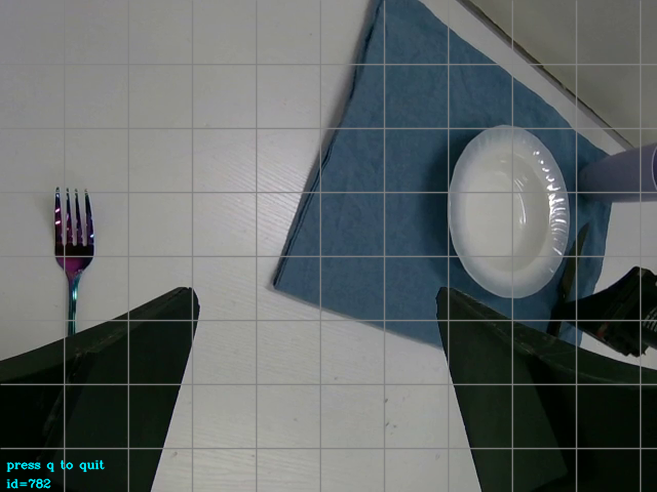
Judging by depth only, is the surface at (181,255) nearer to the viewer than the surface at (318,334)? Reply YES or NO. YES
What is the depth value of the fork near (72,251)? approximately 12.4 inches
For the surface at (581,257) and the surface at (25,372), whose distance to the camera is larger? the surface at (581,257)
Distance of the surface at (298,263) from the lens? approximately 15.6 inches
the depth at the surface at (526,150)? approximately 19.7 inches
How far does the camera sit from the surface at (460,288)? approximately 19.3 inches
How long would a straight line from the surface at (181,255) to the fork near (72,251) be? approximately 3.2 inches
